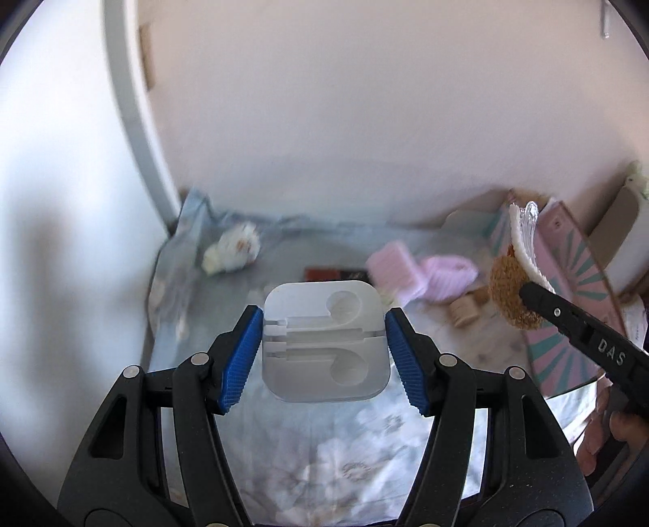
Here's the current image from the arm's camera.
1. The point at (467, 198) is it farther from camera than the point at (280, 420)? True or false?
true
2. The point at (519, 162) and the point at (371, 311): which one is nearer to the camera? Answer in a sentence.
In the comparison between the point at (519, 162) and the point at (371, 311), the closer to the camera is the point at (371, 311).
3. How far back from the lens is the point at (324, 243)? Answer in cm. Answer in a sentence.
In this image, the depth of the point at (324, 243) is roughly 36.0 cm.
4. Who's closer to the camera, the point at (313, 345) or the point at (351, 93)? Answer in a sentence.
Weighing the point at (313, 345) against the point at (351, 93) for camera distance, the nearer is the point at (313, 345).
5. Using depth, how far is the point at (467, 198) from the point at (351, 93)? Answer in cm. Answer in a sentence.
The straight-line distance between the point at (467, 198) and the point at (351, 93) is 22.6 cm.
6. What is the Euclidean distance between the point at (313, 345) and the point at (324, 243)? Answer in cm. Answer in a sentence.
The 3D distance between the point at (313, 345) and the point at (324, 243) comes to 25.4 cm.
